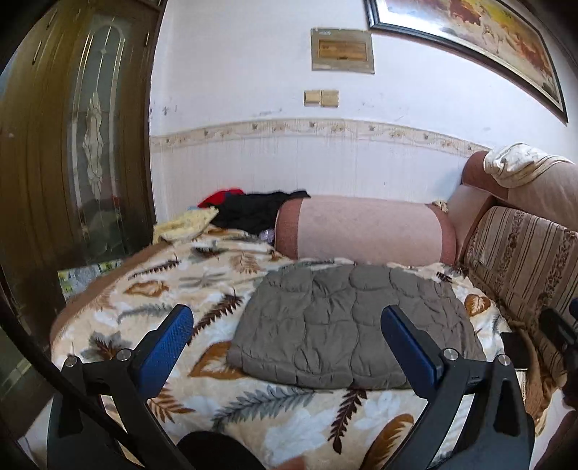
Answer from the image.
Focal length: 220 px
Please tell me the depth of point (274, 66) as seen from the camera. 90.6cm.
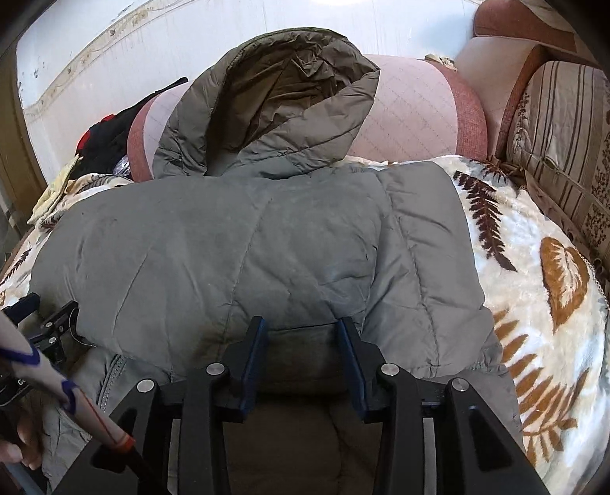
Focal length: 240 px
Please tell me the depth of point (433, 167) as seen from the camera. 19.2cm.
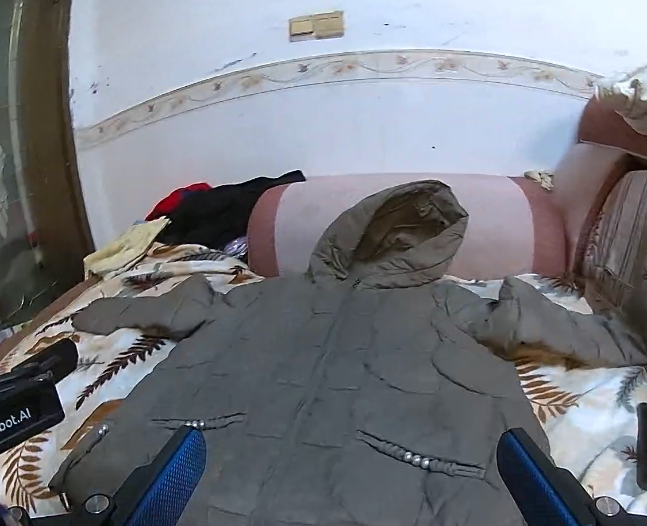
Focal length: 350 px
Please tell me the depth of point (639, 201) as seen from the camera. 49.0cm.
